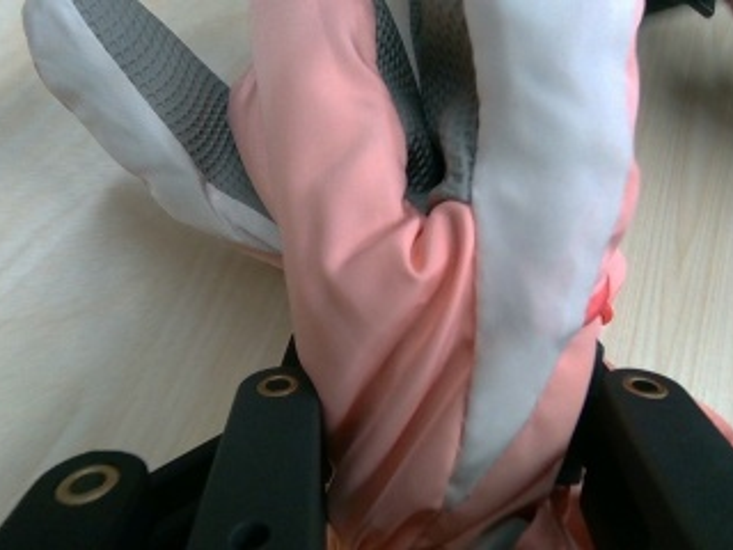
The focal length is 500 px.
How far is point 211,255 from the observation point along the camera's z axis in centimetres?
13.6

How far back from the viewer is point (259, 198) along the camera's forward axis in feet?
0.258

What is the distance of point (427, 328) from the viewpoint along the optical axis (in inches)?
2.49

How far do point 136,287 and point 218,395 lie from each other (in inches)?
1.34

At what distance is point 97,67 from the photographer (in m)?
0.072

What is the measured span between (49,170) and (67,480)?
0.320ft

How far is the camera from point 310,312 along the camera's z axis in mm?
69

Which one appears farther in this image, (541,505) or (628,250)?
(628,250)

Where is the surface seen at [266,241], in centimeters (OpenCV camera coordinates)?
(-1.6, -0.5, 8.2)

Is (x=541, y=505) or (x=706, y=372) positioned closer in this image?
(x=541, y=505)

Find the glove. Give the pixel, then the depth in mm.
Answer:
(383, 285), 63 mm

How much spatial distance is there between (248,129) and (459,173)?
0.033 meters

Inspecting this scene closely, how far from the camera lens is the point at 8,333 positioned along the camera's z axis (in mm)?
115

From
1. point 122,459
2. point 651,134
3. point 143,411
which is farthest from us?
point 651,134

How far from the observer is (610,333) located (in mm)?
175

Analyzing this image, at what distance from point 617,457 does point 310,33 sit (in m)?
0.067

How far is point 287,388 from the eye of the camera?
0.075 m

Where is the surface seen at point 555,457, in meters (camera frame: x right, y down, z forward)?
(0.026, 0.025, 0.067)
